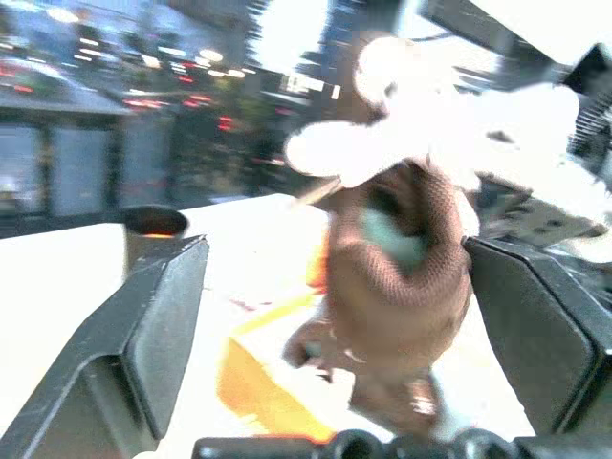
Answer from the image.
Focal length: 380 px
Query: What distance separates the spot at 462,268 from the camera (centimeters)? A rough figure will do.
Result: about 12cm
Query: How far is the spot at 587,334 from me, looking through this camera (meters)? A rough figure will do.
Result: about 0.06m
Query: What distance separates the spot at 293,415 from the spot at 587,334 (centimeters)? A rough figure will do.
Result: about 25cm
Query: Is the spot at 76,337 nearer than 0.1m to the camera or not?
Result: yes
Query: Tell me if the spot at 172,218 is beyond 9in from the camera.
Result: yes
